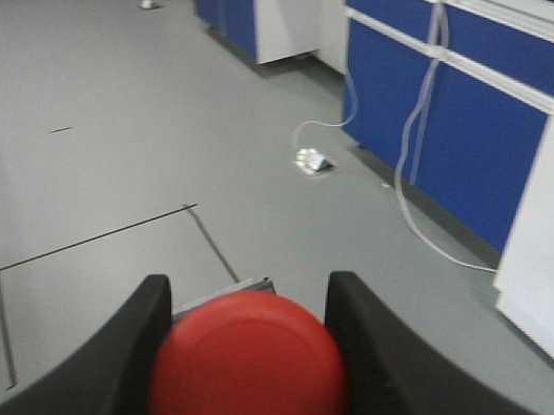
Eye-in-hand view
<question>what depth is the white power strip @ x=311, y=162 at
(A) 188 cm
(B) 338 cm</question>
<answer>A</answer>
